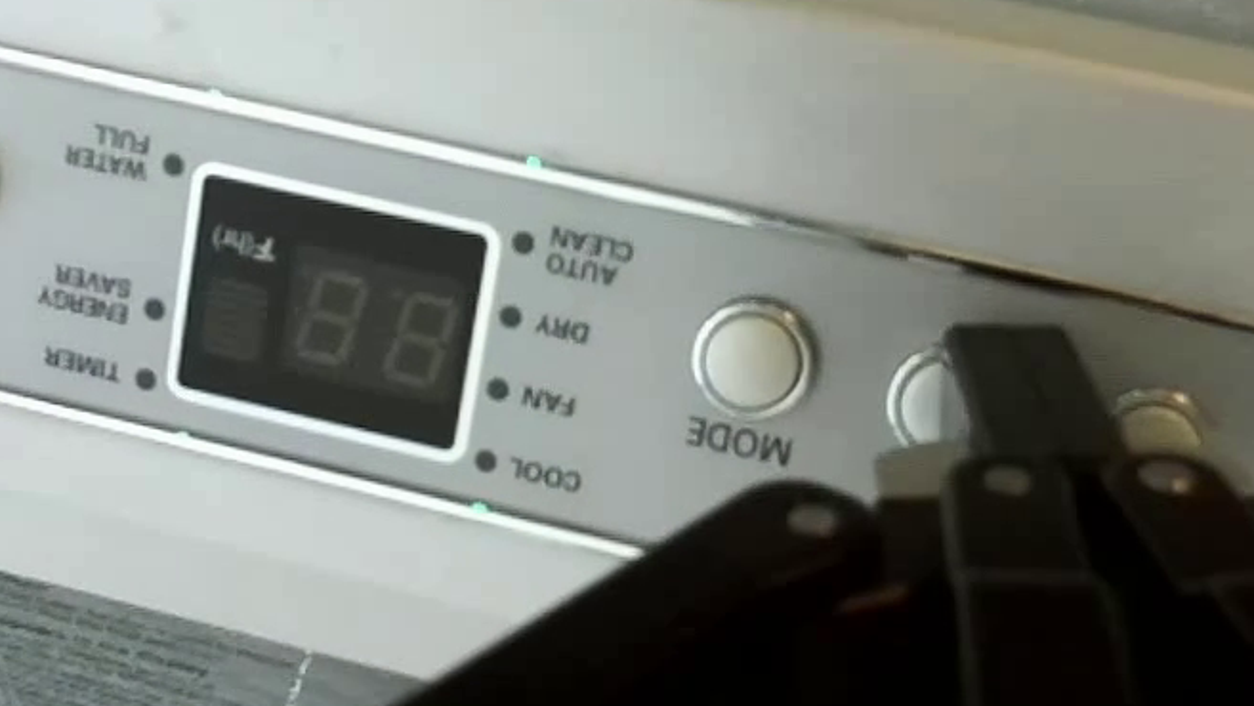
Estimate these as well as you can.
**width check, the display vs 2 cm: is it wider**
yes

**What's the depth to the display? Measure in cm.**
18.7

